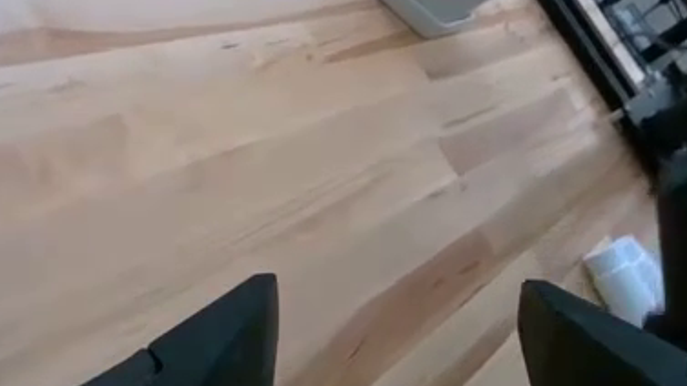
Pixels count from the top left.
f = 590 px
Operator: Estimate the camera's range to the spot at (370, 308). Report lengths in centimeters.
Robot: I'd say 40.3 centimeters.
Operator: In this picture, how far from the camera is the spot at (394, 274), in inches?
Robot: Its depth is about 16.9 inches.
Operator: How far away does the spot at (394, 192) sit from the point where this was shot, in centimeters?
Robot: 47.0 centimeters from the camera.
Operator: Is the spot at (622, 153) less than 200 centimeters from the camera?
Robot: Yes.
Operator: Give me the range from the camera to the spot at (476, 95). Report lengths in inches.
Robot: Looks like 23.8 inches.
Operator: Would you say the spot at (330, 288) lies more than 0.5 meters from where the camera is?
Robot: No.
